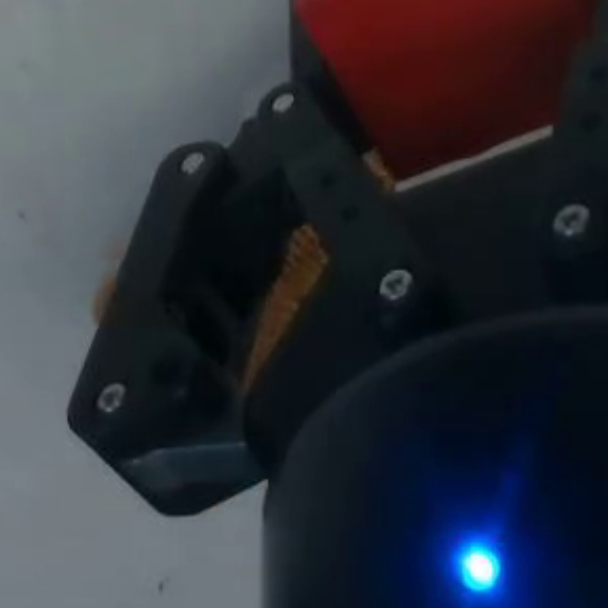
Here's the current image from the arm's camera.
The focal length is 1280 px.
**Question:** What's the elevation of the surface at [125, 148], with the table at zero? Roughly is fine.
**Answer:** 0 centimeters.

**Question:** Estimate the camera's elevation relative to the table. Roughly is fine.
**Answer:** 36 centimeters.

